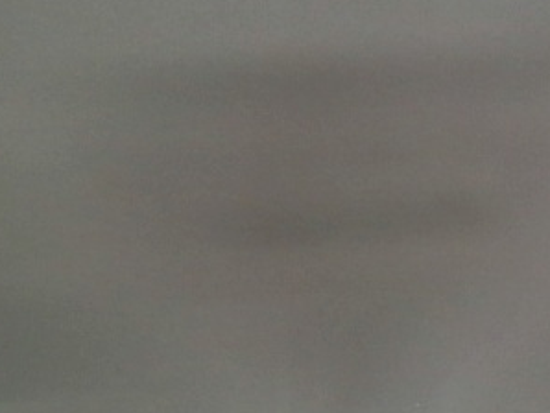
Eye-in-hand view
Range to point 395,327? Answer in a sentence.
From the viewpoint of this photo, point 395,327 is 61.5 cm away.
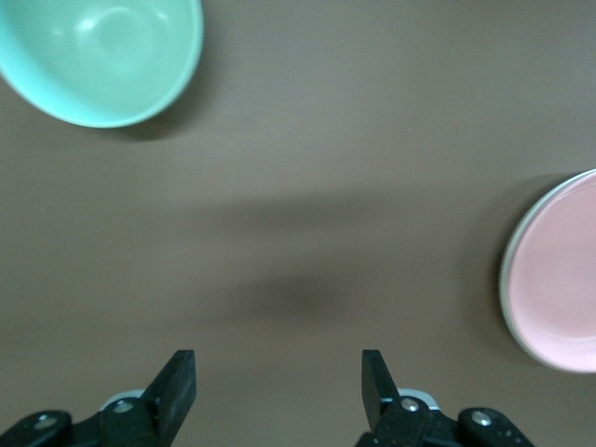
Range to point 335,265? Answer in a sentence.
From the viewpoint of this photo, point 335,265 is 33.0 cm away.
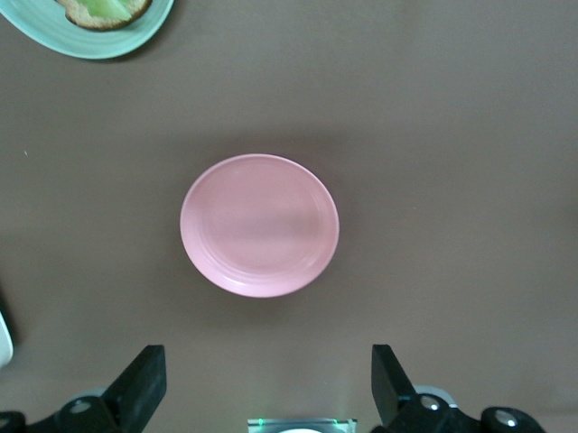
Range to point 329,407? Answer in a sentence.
From the viewpoint of this photo, point 329,407 is 60.7 cm away.
